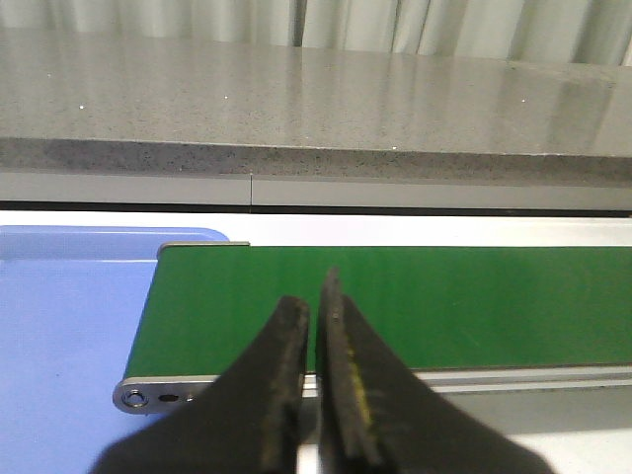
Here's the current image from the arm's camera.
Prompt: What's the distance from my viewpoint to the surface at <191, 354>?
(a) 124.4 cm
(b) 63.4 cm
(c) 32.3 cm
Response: (c)

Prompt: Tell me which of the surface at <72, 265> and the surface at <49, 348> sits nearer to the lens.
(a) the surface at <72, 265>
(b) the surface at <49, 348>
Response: (b)

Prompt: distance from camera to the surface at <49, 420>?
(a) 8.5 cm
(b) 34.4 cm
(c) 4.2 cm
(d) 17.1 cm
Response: (b)

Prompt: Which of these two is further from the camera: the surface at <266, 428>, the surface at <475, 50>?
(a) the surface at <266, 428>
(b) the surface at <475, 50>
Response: (b)

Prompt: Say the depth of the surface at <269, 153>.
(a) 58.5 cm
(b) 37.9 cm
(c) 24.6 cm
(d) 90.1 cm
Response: (a)

